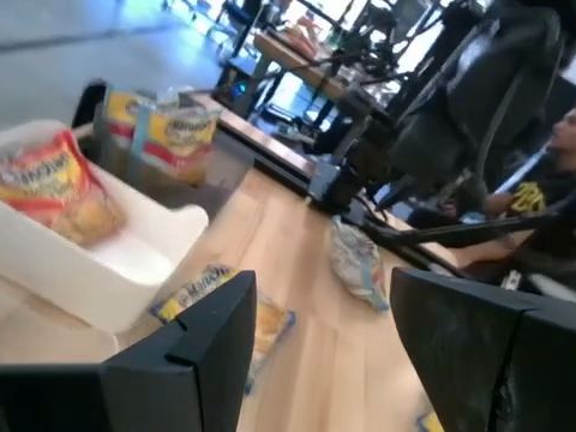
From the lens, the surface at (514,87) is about 31.2 cm away.
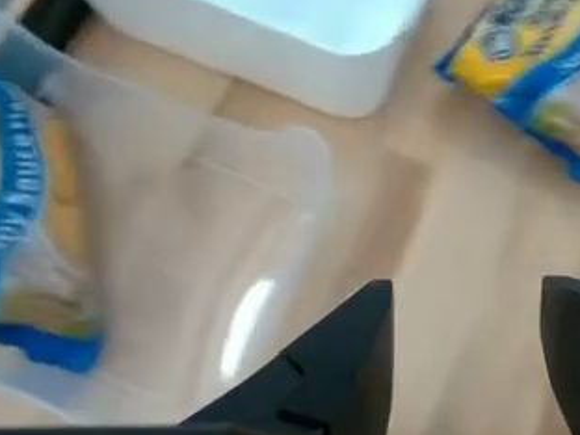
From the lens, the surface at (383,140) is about 34.3 cm away.
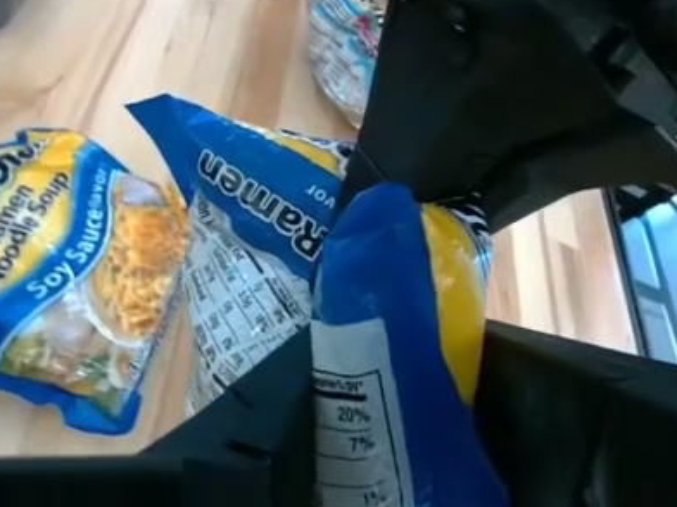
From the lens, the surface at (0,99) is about 30.9 cm away.
